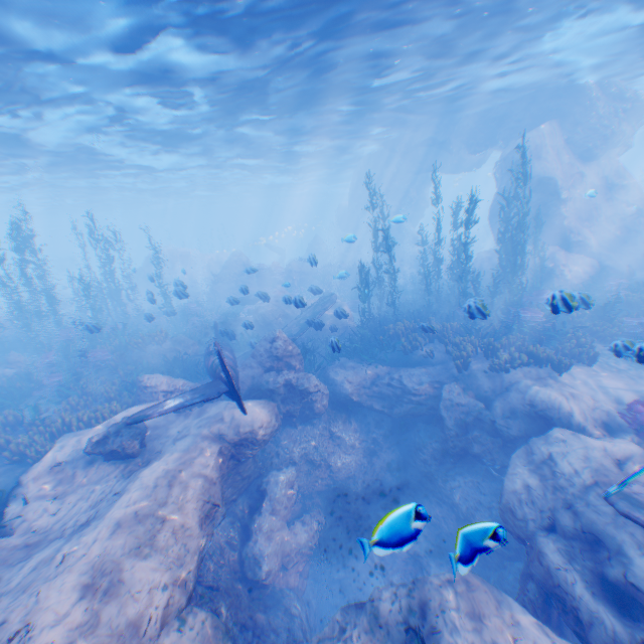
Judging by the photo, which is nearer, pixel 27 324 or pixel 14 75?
pixel 14 75

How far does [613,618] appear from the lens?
220 inches

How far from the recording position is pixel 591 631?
18.9 feet

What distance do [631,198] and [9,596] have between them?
31.7 m

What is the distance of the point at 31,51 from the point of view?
35.5ft

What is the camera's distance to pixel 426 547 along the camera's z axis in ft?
38.7

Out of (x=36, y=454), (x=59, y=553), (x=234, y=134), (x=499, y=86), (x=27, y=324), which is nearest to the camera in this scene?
(x=59, y=553)

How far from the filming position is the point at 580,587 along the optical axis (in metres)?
6.01

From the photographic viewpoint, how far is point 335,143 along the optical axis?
27.9 metres

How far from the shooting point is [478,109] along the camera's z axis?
901 inches

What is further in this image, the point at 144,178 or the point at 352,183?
the point at 352,183

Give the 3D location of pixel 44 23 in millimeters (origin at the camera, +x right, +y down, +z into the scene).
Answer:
(-8246, -8875, 9578)

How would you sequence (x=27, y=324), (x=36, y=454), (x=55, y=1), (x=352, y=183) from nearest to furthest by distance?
(x=55, y=1) → (x=36, y=454) → (x=27, y=324) → (x=352, y=183)

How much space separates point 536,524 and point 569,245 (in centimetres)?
1820

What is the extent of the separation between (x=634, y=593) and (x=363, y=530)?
9.32m

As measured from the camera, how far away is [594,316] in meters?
14.6

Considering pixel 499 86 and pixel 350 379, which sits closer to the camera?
pixel 350 379

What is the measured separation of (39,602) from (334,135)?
2837cm

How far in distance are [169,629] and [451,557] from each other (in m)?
5.78

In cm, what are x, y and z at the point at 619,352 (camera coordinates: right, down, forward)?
(703, 73, 762)

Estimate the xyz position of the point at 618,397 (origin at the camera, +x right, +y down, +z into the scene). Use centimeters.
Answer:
(896, 230, 973)

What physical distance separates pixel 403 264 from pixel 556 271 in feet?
52.8

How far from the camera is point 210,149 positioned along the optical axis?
2523 cm
